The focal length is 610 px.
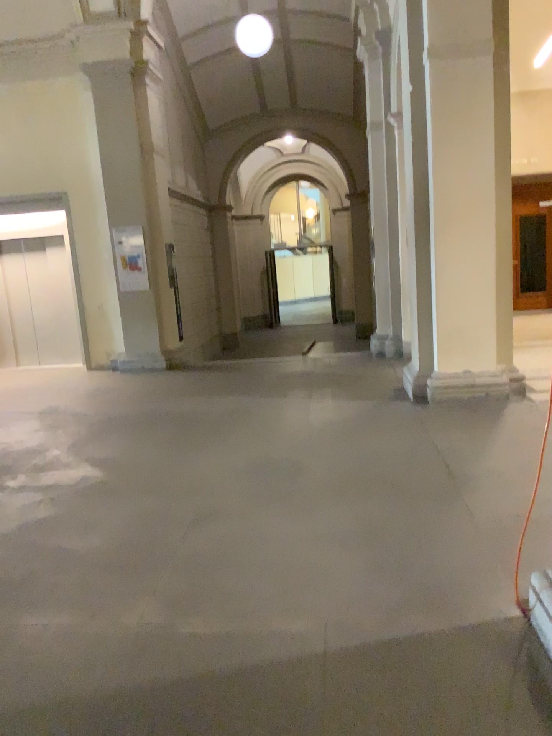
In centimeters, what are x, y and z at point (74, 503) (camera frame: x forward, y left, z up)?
(396, 130, -93)

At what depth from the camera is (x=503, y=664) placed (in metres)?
2.15

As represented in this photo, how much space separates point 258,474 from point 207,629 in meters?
1.81

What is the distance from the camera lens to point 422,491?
3.73m

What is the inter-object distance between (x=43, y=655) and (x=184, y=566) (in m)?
0.79

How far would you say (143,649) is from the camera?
2.40 metres

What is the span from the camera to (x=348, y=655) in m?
2.27

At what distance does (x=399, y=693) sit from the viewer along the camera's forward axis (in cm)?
206

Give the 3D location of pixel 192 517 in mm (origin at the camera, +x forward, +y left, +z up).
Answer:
(3617, 487, -934)

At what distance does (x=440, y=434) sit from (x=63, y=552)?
115 inches

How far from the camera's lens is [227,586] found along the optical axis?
281 centimetres

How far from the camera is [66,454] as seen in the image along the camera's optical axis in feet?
16.3

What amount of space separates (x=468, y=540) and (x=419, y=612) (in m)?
0.69

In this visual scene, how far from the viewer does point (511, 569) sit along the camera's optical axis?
8.27ft

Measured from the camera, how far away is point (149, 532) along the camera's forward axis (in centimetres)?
346

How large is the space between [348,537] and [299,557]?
32 cm

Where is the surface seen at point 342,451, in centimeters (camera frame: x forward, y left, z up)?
(462, -51, -69)
